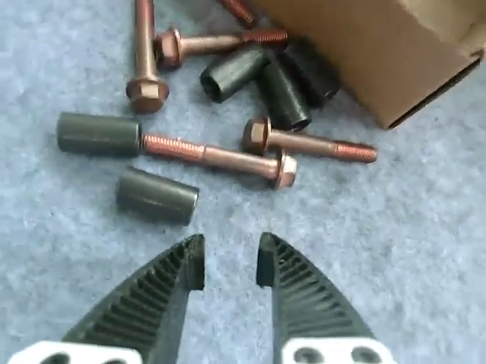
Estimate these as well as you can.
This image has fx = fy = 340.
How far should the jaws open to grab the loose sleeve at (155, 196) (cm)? roughly 2.1 cm
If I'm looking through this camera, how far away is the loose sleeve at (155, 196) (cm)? roughly 14.5 cm
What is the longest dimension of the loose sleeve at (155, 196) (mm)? roughly 33 mm
